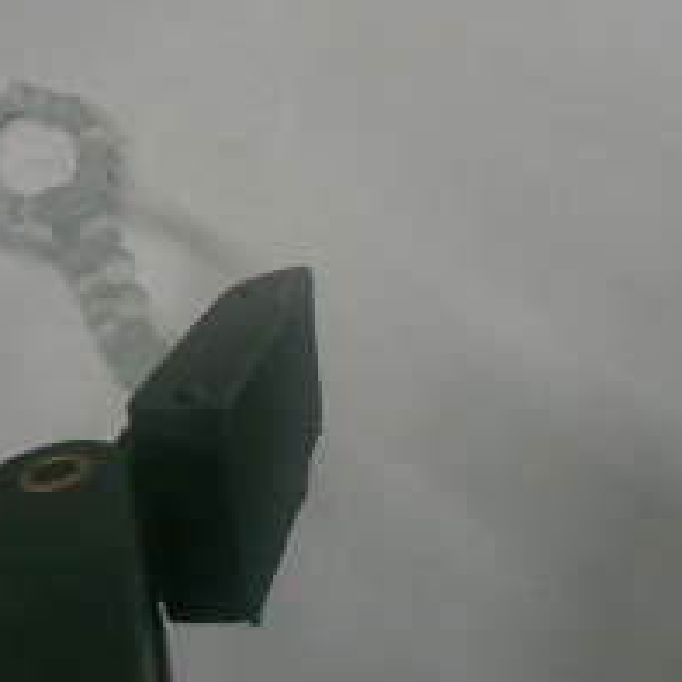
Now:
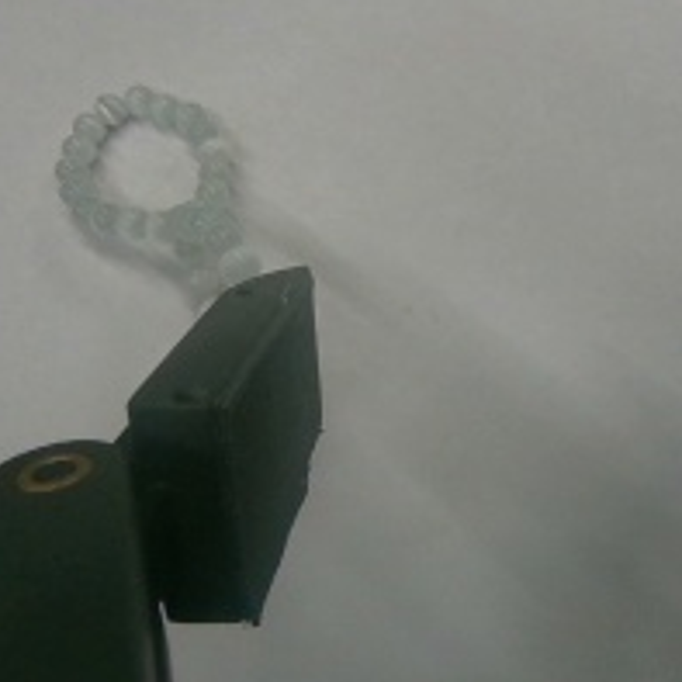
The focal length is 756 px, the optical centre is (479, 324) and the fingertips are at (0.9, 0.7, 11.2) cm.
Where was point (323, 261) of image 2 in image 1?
[203, 239]
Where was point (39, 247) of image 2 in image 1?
out of view
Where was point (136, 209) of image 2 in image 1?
[15, 196]
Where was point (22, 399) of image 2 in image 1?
out of view
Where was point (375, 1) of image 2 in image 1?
out of view
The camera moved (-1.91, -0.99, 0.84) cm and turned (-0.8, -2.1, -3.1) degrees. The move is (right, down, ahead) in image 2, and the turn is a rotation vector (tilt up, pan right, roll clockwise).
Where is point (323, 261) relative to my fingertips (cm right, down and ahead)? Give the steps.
Match in image 1: (203, 239)
Lens distortion: small
Corrected for the turn = (203, 239) rotated by (0.8, 2.1, 3.1) degrees = (239, 216)
Parallax in x = 239 - 323 = -84 px
Pixels from centre = 239 - 479 = -240 px
Depth = (focal length × move right - pixels from centre × move ahead) / parallax = (756 × (-1.91) - (-240) × 0.84) / (-84) = (-1443.96 - (-201.6)) / (-84) = -1242.36 / (-84) = 14.8 cm
Right of the camera = (x - centre x) × depth / focal length = (323 - 479) × 14.8 / 756 = -3.1 cm
Down from the camera = (y - centre y) × depth / focal length = (261 - 324) × 14.8 / 756 = -1.2 cm
From the fingertips = (right, down, depth) - fingertips = (-3.1, -1.2, 14.8) - (0.9, 0.7, 11.2) = (-4.0, -1.9, 3.6) cm
Between the fingers? no
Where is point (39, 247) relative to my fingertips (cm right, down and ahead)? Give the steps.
Match in image 1: out of view, so can't triangulate
Depth ≈ 14.0 cm
Right of the camera = (x - centre x) × depth / focal length = (39 - 479) × 14.0 / 756 = -8.1 cm
Down from the camera = (y - centre y) × depth / focal length = (247 - 324) × 14.0 / 756 = -1.4 cm
From the fingertips = (right, down, depth) - fingertips = (-8.1, -1.4, 14.0) - (0.9, 0.7, 11.2) = (-9.0, -2.1, 2.8) cm
Between the fingers? no
